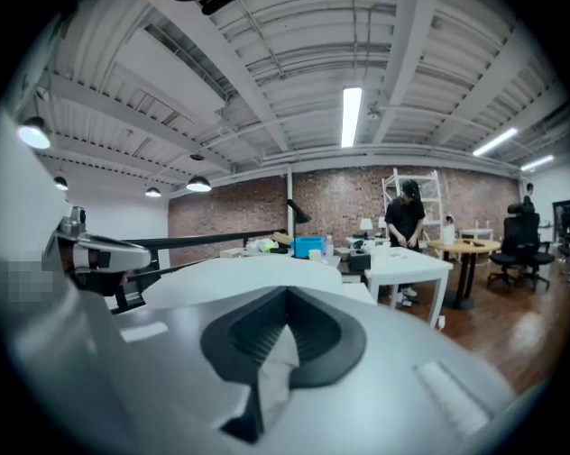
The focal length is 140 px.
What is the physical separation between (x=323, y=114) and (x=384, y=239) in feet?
8.056

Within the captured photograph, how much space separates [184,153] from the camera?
267.4cm

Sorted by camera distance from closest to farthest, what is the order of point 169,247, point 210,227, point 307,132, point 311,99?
point 169,247 < point 311,99 < point 307,132 < point 210,227

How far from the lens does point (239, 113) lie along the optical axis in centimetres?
182.5

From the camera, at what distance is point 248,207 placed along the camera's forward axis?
364.5cm

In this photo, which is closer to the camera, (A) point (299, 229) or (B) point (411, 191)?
(B) point (411, 191)

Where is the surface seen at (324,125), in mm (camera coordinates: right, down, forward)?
(768, -1989, 2207)

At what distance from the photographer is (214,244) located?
405.6 centimetres

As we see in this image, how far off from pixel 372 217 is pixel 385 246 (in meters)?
1.852

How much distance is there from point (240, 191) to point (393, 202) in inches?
142.00

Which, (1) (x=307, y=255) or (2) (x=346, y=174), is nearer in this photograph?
(1) (x=307, y=255)

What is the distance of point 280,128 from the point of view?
2196 millimetres

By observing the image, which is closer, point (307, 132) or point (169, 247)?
point (169, 247)

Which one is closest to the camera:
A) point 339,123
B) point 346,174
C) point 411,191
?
point 411,191

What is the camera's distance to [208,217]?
4155 mm

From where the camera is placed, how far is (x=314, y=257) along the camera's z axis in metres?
0.961

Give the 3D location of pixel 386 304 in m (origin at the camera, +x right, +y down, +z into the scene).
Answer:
(1.278, 1.001, 1.363)

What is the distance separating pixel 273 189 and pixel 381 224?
255.1cm

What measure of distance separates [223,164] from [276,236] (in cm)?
314.8

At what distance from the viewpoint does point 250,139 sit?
259.7 centimetres

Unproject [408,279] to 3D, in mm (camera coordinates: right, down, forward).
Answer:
(713, 314, 604)

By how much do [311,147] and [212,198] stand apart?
3.408m

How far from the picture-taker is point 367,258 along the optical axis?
2.430 feet
